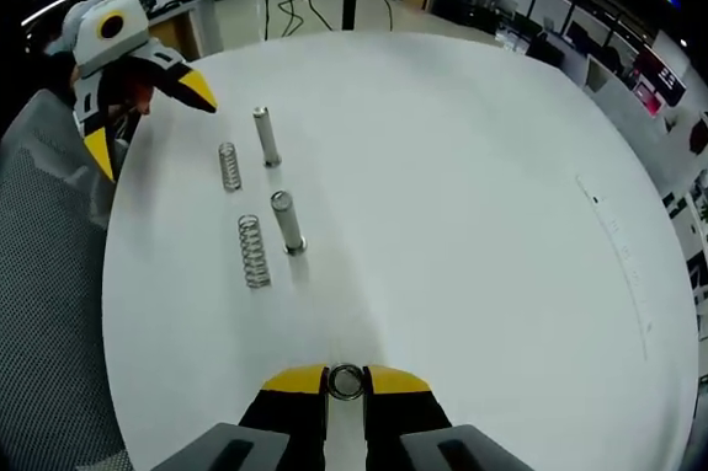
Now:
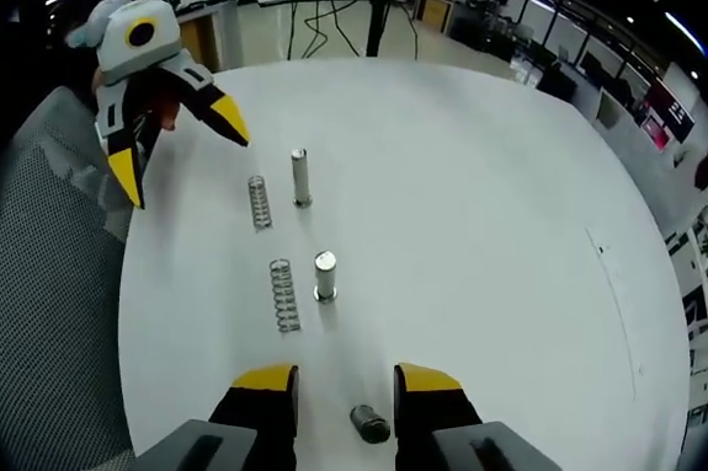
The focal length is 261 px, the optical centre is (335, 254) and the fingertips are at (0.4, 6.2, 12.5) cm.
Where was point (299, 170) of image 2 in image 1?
[264, 128]
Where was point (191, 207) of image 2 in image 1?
[167, 182]
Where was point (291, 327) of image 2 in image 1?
[261, 282]
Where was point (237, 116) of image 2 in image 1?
[204, 86]
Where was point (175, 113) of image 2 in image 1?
[149, 97]
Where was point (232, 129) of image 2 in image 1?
[200, 99]
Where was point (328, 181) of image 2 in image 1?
[300, 148]
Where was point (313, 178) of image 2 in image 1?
[283, 141]
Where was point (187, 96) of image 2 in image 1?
[158, 77]
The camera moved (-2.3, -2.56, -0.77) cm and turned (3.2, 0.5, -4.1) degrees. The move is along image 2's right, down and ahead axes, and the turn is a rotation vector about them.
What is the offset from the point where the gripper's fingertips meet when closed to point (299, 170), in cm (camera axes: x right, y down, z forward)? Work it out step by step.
Match in image 1: (264, 128)
Lens distortion: too large to triangulate
Depth by eye ≈ 18.8 cm
Right of the camera ≈ -2.7 cm
Down from the camera ≈ -6.3 cm
From the fingertips = (right, down, depth) − fingertips = (-2.7, -6.3, 18.8) − (0.4, 6.2, 12.5) = (-3.1, -12.5, 6.3) cm
Between the fingers? no
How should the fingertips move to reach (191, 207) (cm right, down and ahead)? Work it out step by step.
Match in image 1: (167, 182)
Lens distortion: too large to triangulate
Depth by eye ≈ 22.4 cm
Right of the camera ≈ -14.1 cm
Down from the camera ≈ -4.6 cm
From the fingertips = (right, down, depth) − fingertips = (-14.1, -4.6, 22.4) − (0.4, 6.2, 12.5) = (-14.5, -10.8, 9.9) cm
Between the fingers? no
